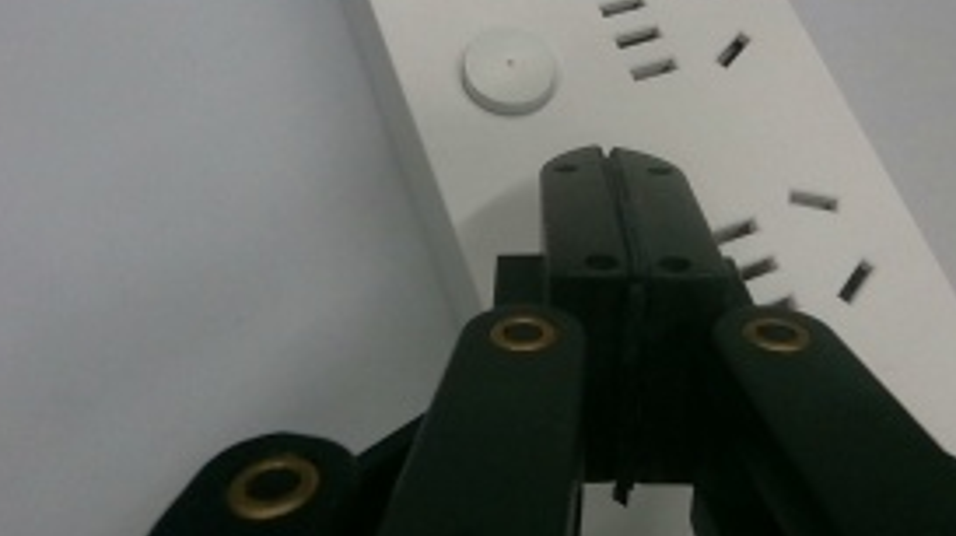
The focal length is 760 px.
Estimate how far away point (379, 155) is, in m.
0.14
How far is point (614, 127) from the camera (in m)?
0.12
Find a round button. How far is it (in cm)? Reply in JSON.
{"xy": [509, 68], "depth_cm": 11.6}
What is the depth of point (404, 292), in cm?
13.5
